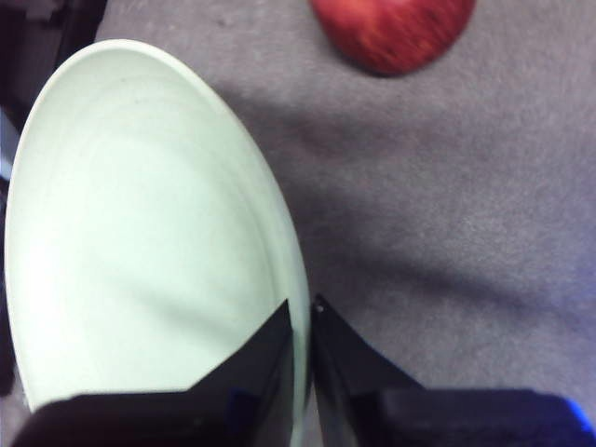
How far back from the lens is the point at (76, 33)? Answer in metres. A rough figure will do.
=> 0.32
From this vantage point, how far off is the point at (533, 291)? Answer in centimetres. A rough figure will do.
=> 18
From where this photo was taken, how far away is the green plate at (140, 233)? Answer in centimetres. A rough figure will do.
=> 18
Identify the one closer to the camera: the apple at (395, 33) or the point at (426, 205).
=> apple at (395, 33)
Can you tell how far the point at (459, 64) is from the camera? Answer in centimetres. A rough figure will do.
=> 21
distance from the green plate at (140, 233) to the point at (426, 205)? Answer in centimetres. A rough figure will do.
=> 13
